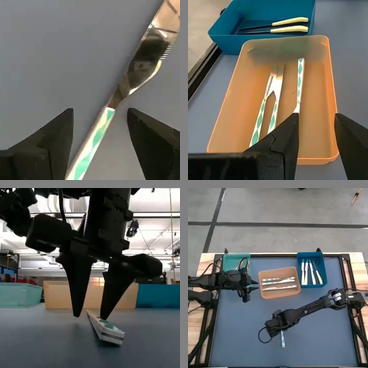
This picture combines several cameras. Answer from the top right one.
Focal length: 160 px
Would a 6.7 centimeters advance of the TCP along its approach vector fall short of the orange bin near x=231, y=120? yep
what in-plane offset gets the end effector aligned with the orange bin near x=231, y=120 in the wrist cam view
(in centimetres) Shift 13.6 centimeters to the left and 8.9 centimeters down.
